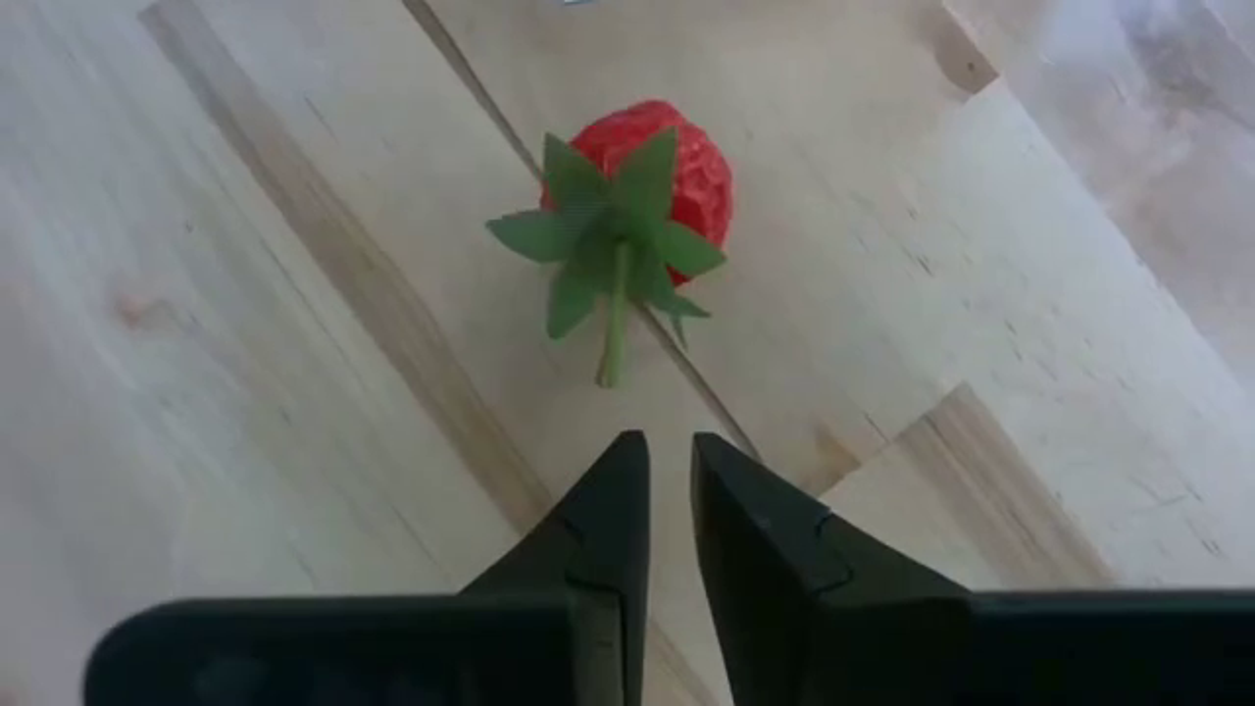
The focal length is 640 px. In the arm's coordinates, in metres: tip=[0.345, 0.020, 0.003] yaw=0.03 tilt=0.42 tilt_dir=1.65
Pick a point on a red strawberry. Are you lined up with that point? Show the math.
Red strawberry: at (608, 140)
Where the gripper would land: (680, 452)
Gap right in the picture ≈ -0.013 m
Gap up in the picture ≈ 0.050 m
Picture right, in the arm's axes = (cos(yaw), sin(yaw)) = (cos(0.03), sin(0.03)) = (1.000, 0.030)
Picture up, in the arm's axes = (-sin(yaw), cos(yaw)) = (-0.030, 1.000)
Move = gap right · picture right + gap up · picture up = -0.013 · (1.000, 0.030) + 0.050 · (-0.030, 1.000) = (-0.014, 0.050) m
New position = tip + move = (0.345, 0.020) + (-0.014, 0.050) = (0.331, 0.070) m
Length of the move = √((-0.014)² + 0.050²) = 0.052 m
Lined up (within 0.02 m)? 0.052 ≥ 0.02, so no
